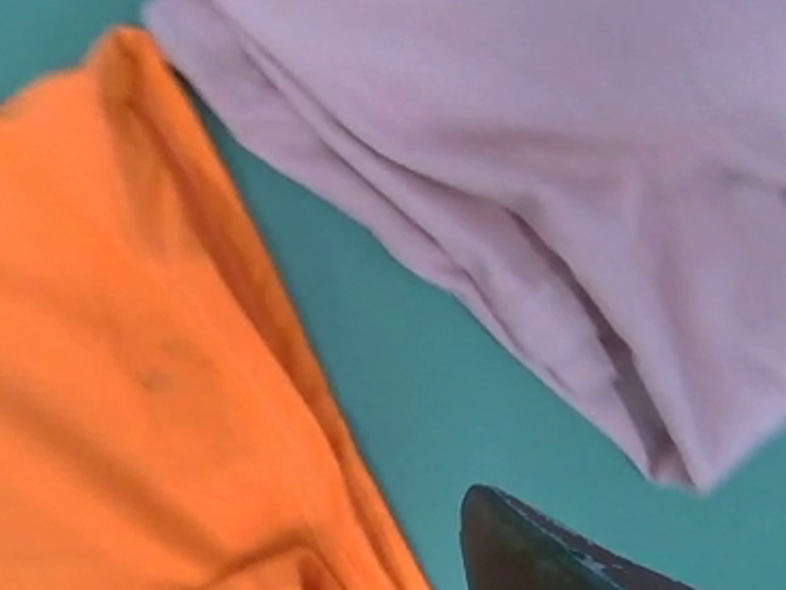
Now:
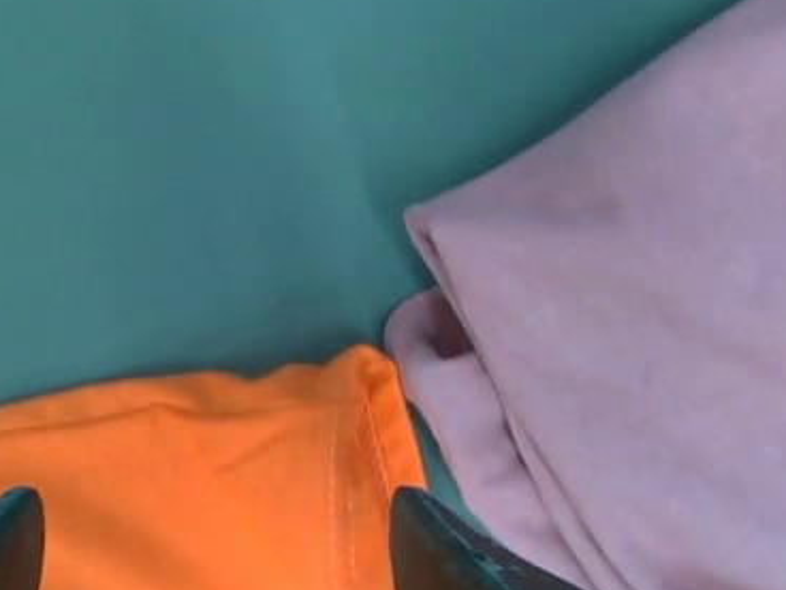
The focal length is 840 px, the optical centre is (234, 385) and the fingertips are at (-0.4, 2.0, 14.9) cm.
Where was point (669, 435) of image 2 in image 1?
out of view
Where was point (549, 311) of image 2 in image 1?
out of view
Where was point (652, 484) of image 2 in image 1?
[366, 47]
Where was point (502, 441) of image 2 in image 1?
[246, 67]
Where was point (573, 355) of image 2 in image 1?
out of view
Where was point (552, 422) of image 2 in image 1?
[261, 17]
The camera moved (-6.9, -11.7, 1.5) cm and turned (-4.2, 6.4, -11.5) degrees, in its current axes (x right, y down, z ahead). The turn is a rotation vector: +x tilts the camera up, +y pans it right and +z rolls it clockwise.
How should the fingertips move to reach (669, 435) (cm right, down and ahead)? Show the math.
Same point in image 1: out of view, so can't triangulate
Estimated depth: about 19.0 cm
Right of the camera = (x - centre x) * depth / focal length = (669 - 234) * 19.0 / 840 = 9.8 cm
Down from the camera = (y - centre y) * depth / focal length = (435 - 385) * 19.0 / 840 = 1.1 cm
Offset = (right, down, depth) - fingertips = (9.8, 1.1, 19.0) - (-0.4, 2.0, 14.9) = (10.2, -0.9, 4.1) cm
If I closed now, would that point be between the fingertips? no
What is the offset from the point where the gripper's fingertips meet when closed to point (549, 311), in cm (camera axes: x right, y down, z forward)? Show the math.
Same point in image 1: out of view, so can't triangulate
Estimated depth: about 18.2 cm
Right of the camera = (x - centre x) * depth / focal length = (549 - 234) * 18.2 / 840 = 6.8 cm
Down from the camera = (y - centre y) * depth / focal length = (311 - 385) * 18.2 / 840 = -1.6 cm
Offset = (right, down, depth) - fingertips = (6.8, -1.6, 18.2) - (-0.4, 2.0, 14.9) = (7.2, -3.6, 3.3) cm
If I closed now, would that point be between the fingertips? no
